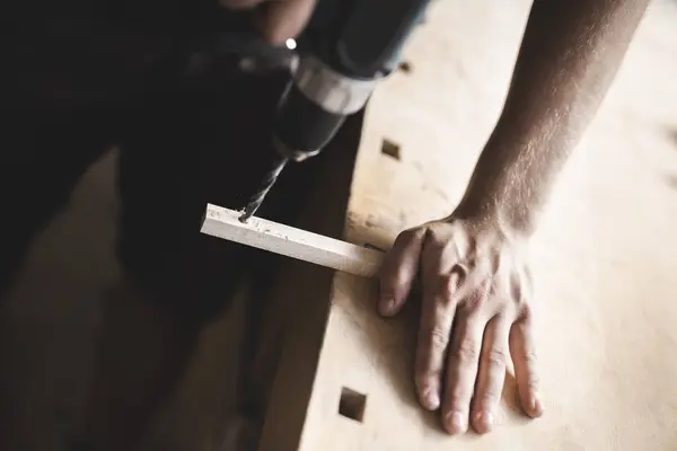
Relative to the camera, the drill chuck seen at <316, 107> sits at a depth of 80.3 cm.
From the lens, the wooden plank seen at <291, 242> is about 92.9 cm away.
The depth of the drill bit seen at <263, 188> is 88.2 cm.
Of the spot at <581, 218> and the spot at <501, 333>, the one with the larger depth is the spot at <581, 218>.
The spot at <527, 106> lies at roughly 99.5 cm from the camera.
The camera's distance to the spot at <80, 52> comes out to 101.7 cm.
